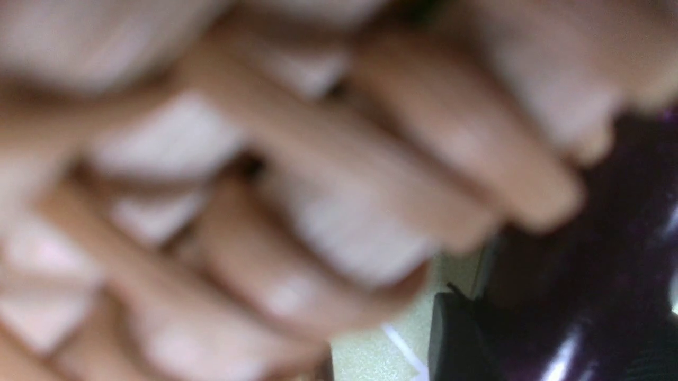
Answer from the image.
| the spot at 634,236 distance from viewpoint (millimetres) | 94 |
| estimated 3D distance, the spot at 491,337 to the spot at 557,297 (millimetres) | 16 |
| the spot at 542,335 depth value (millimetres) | 101 |
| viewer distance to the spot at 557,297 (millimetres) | 100 |
